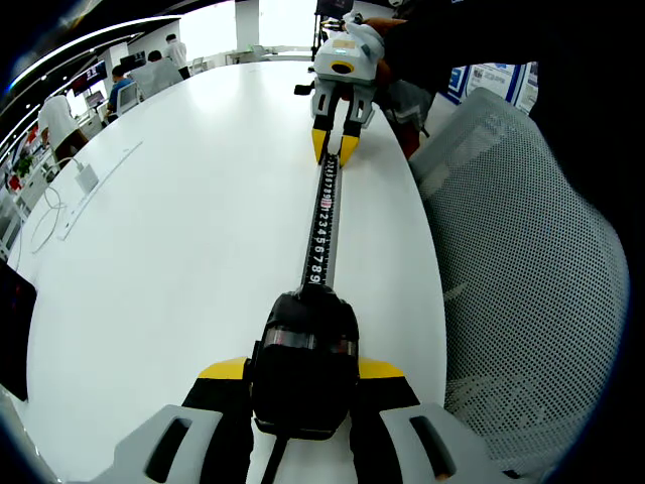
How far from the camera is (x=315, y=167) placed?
0.923 feet

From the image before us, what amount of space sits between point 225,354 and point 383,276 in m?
0.157

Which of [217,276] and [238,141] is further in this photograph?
[238,141]

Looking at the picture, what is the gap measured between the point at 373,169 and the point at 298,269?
19.7cm

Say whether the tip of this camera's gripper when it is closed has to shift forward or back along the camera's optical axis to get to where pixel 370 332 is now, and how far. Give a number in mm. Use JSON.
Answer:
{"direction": "forward", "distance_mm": 52}

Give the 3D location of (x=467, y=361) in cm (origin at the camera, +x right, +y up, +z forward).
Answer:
(15.5, -10.6, 15.0)

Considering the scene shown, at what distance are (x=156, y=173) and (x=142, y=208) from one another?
8.3cm

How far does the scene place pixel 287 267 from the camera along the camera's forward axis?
0.643ft

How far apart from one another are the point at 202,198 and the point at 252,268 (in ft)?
0.419

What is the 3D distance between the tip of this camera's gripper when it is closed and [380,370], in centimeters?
4.1

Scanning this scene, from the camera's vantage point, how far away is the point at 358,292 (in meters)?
0.186

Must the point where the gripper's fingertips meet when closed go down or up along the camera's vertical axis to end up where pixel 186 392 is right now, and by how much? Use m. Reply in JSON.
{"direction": "down", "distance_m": 0.054}

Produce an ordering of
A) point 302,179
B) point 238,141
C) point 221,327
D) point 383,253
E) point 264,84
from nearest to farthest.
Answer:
point 221,327 → point 383,253 → point 302,179 → point 238,141 → point 264,84

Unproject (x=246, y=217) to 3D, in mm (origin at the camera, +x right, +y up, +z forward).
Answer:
(-70, 40, 226)

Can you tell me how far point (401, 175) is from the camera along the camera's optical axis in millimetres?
290

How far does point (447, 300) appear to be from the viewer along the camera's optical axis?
207 mm

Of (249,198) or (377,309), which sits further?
(249,198)

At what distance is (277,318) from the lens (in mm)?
88

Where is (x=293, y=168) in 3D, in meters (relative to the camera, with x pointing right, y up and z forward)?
(-0.023, 0.117, 0.277)

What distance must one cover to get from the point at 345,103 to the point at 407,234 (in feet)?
1.480

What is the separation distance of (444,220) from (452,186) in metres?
0.052

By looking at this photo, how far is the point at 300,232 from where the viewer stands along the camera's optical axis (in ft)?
0.716

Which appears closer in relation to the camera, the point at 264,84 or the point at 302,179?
the point at 302,179

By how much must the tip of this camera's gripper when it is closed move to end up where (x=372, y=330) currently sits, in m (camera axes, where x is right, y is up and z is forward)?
(0.049, -0.005, 0.053)

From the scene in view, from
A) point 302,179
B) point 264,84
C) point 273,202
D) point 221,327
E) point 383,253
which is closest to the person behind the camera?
point 221,327

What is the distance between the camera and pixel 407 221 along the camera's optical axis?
23.9 cm

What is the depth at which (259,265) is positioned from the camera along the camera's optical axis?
195mm
